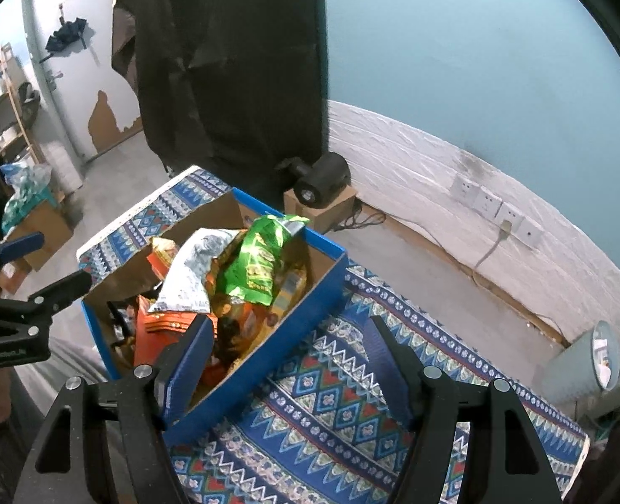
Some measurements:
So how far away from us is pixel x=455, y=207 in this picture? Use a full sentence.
The distance from the camera to pixel x=455, y=207 comes out to 747 millimetres.
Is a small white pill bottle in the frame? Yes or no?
No
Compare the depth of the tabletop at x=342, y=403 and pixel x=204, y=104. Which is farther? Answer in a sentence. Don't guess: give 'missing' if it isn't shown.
Out of the tabletop at x=342, y=403 and pixel x=204, y=104, the one further from the camera is pixel x=204, y=104.
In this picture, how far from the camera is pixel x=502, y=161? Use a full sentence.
The distance from the camera to pixel x=502, y=161 comes out to 542 millimetres.
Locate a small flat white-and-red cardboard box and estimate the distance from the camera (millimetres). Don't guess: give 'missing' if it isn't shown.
missing
